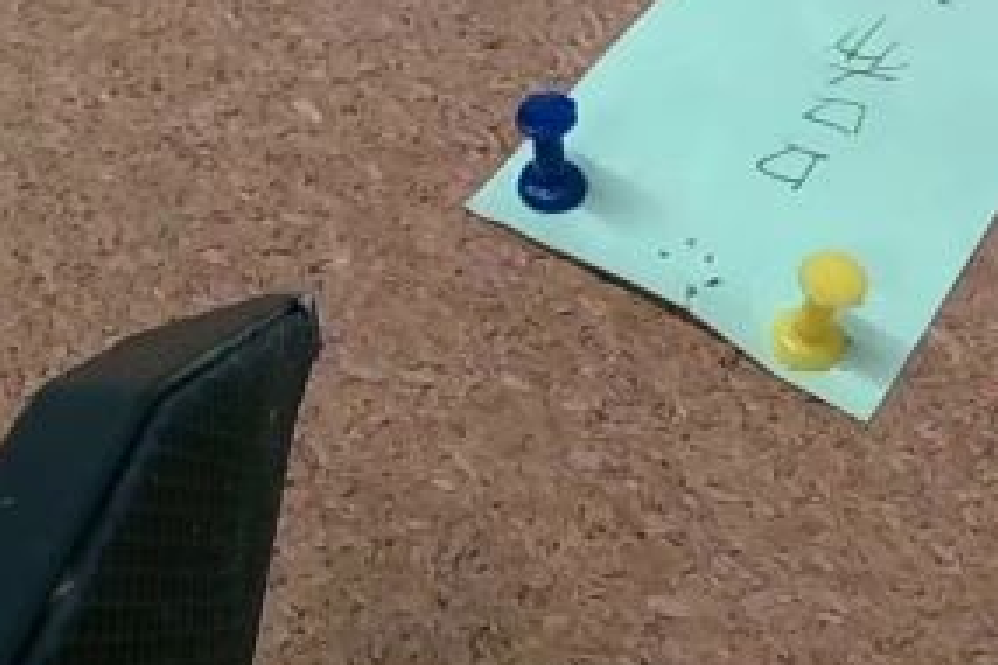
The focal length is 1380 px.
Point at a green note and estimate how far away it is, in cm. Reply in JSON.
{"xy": [803, 138], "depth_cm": 16.1}
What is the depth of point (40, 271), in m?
0.145
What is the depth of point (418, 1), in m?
0.174
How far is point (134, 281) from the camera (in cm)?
14.5
